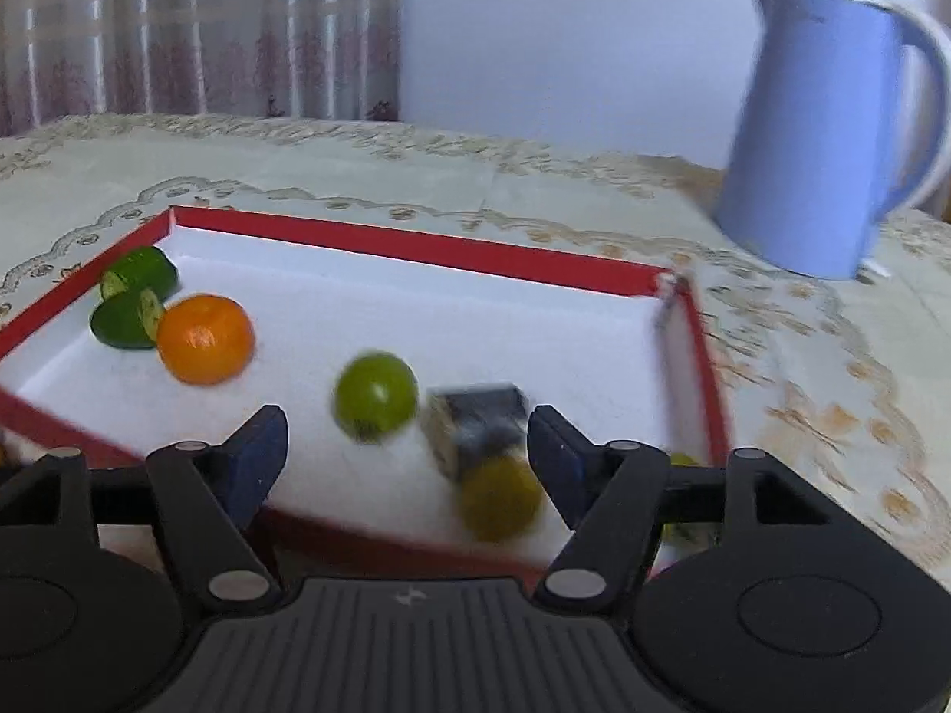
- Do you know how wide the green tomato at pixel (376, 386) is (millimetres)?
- Around 36 millimeters
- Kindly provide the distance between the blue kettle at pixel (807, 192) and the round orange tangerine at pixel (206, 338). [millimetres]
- Around 421 millimeters
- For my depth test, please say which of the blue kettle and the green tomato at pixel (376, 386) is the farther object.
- The blue kettle
